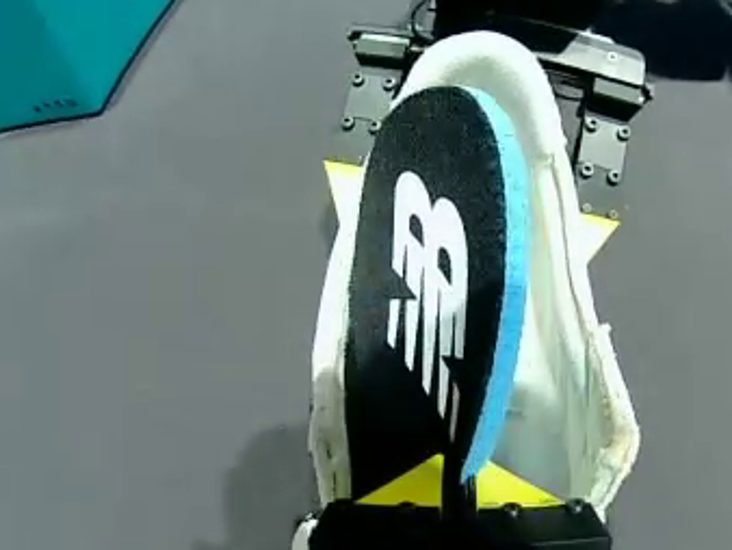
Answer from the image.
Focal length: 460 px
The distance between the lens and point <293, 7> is 30.9 centimeters.
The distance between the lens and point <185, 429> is 20.0 centimeters.
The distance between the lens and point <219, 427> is 19.9 centimeters.
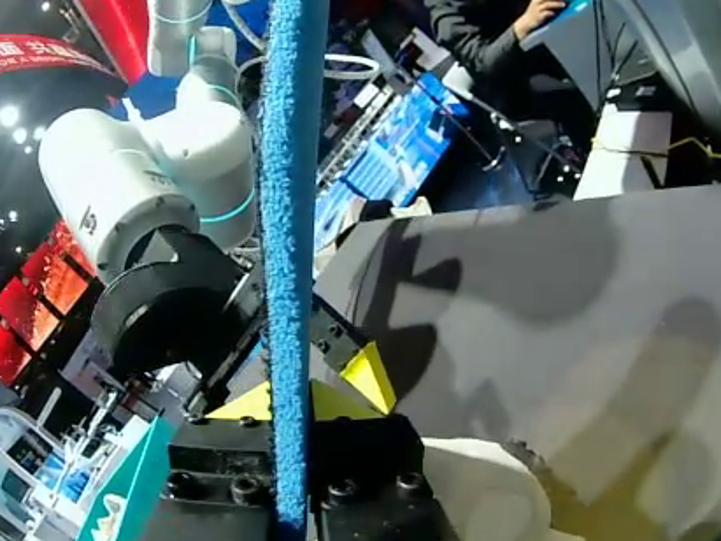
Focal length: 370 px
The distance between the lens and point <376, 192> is 241.2 centimeters.
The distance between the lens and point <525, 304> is 31.8 centimeters.
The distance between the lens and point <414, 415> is 33.8 centimeters.
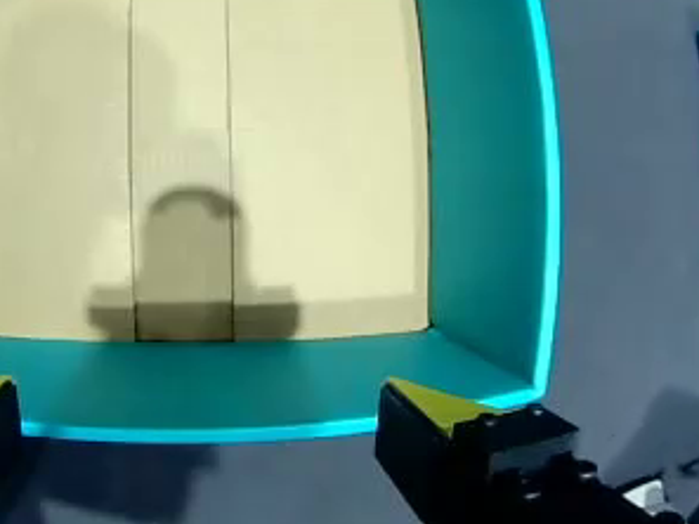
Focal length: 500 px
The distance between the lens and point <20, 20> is 26.1 centimeters.
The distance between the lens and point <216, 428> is 20.1 centimeters.
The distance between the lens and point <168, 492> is 33.8 centimeters.
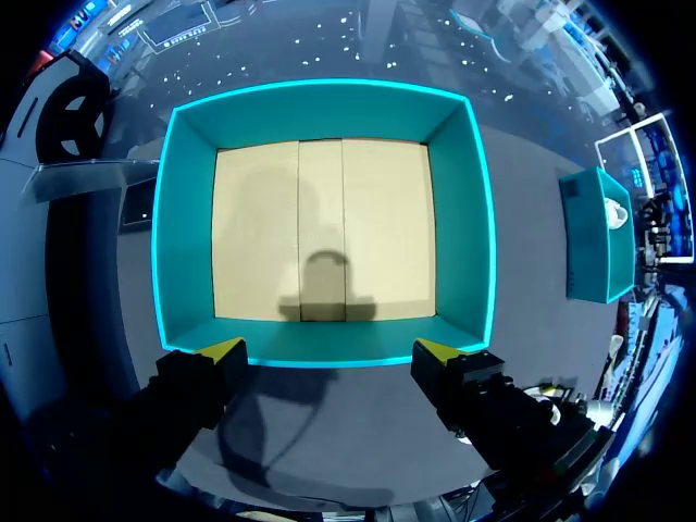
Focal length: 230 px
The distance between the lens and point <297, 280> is 33.1 centimeters.
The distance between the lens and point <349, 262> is 33.4 centimeters.
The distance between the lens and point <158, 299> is 19.3 centimeters.
